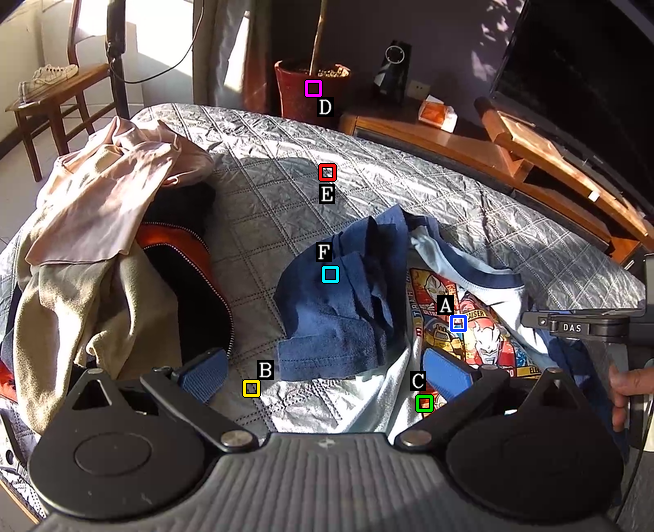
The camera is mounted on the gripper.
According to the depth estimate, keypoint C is 23.4 cm from the camera.
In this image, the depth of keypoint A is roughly 28.7 cm.
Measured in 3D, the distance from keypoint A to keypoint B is 20.9 cm.
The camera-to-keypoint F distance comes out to 26.3 cm.
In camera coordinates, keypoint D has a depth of 80.0 cm.
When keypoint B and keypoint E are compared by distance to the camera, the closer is keypoint B.
